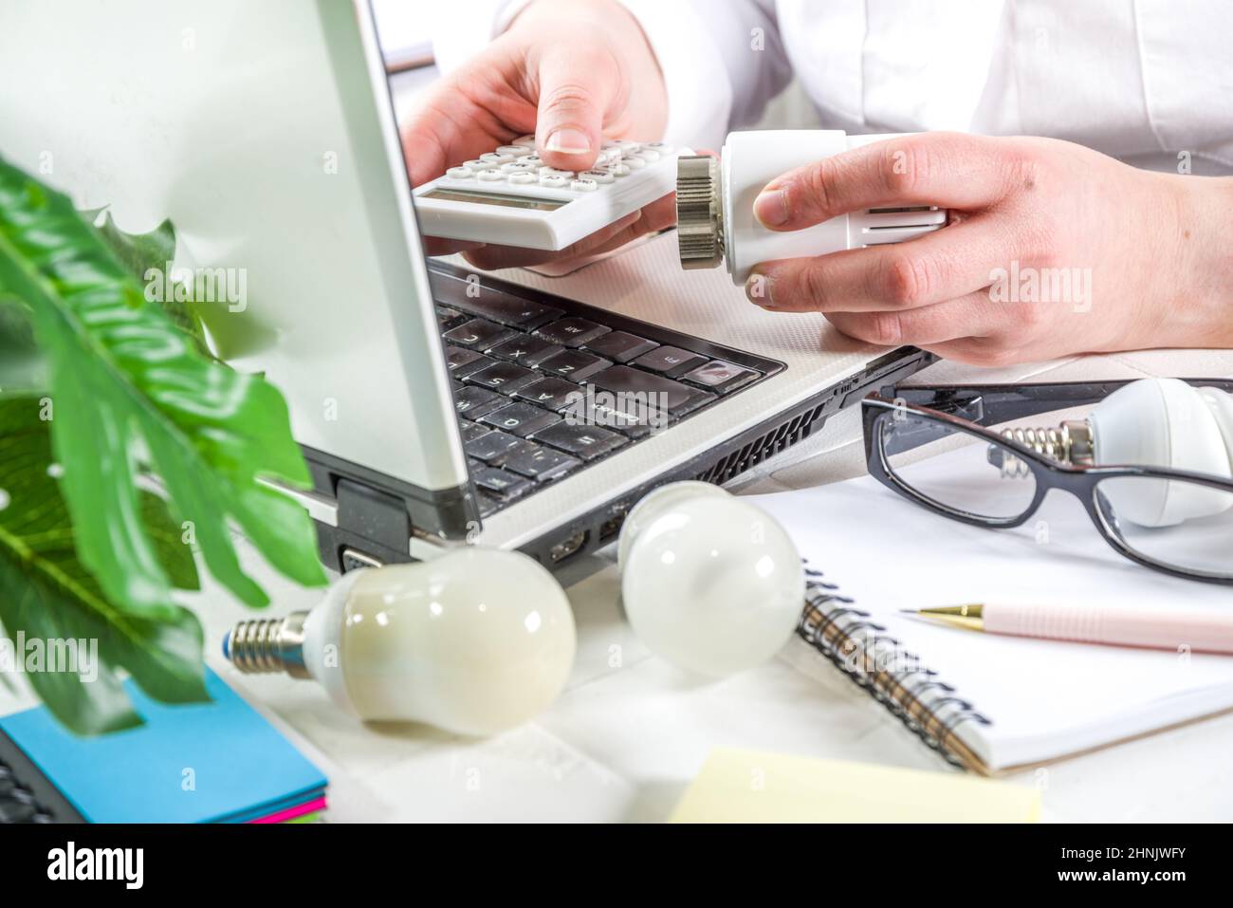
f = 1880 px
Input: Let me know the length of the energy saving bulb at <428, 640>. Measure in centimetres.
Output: 9.2
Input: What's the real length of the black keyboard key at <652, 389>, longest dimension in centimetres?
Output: 4.0
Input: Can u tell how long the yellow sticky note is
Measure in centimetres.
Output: 8.9
